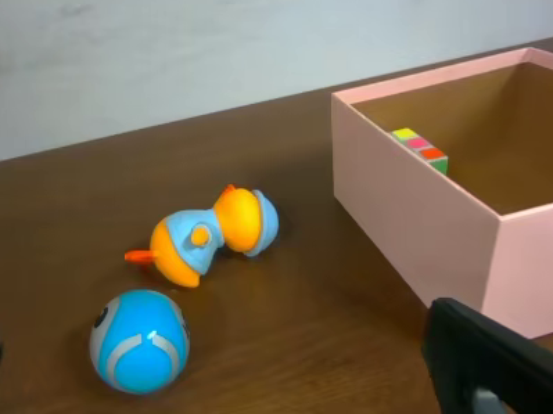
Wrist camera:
Input: If a wipe transition reveals the image starting from the left edge, is the gripper revealed before or after the blue ball toy at pixel 140,333?
A) before B) after
Output: B
Input: If the arm adds an item to the right end of the row formed by the orange-and-blue duck toy at pixel 236,226 and the blue ball toy at pixel 140,333, which one does it go next to, the blue ball toy at pixel 140,333 or the orange-and-blue duck toy at pixel 236,226?
A) the orange-and-blue duck toy B) the blue ball toy
Output: A
